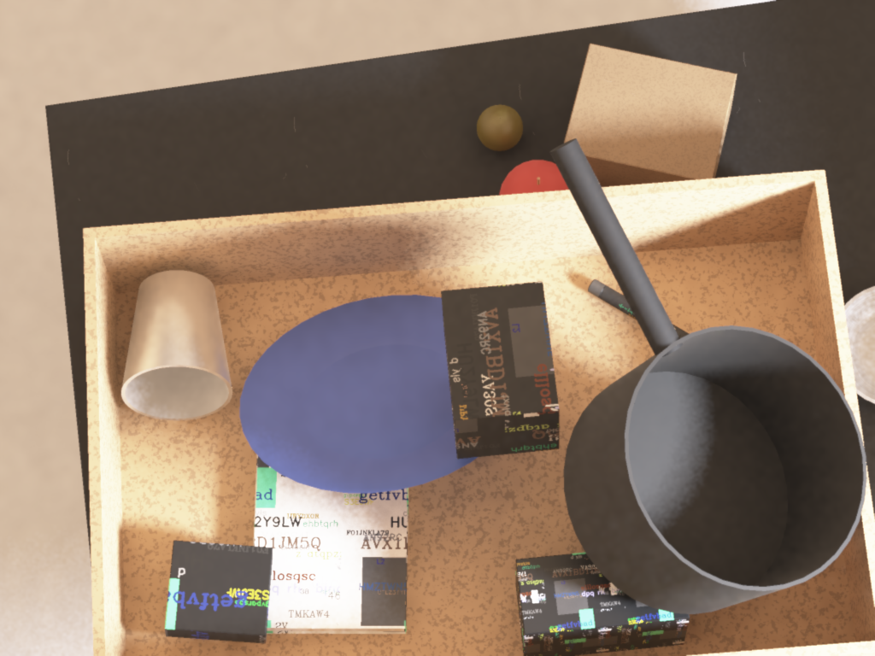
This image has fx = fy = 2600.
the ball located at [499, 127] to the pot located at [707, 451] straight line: 1.2 ft
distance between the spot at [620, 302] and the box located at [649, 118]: 0.5 ft
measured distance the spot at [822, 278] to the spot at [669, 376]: 0.5 ft
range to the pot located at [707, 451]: 6.6 ft
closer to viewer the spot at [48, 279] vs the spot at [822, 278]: The spot at [822, 278]
